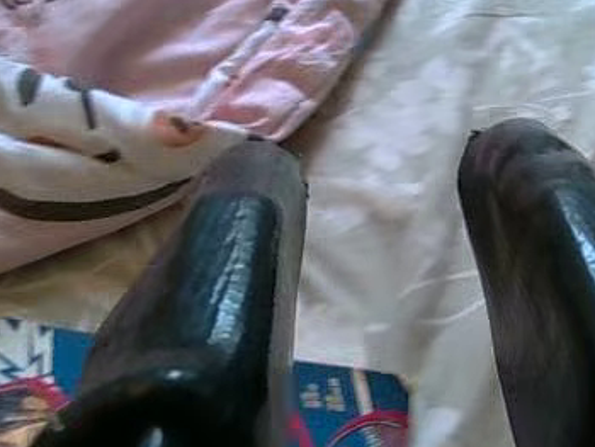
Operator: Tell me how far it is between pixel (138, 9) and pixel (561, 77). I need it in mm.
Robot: 256
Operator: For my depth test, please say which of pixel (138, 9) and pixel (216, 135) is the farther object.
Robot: pixel (138, 9)
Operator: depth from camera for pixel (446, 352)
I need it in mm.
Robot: 330
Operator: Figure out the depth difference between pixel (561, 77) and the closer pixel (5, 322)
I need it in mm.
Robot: 64
